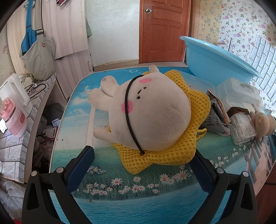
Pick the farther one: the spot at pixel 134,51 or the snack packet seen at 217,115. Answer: the spot at pixel 134,51
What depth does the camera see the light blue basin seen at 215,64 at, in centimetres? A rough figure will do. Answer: approx. 16 centimetres
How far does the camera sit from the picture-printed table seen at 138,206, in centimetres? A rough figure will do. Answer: approx. 7 centimetres
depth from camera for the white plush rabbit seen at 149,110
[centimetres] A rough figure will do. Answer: approx. 8 centimetres
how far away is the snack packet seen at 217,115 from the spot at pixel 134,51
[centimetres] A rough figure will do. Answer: approx. 159 centimetres
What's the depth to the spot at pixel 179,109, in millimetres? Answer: approx. 75 millimetres
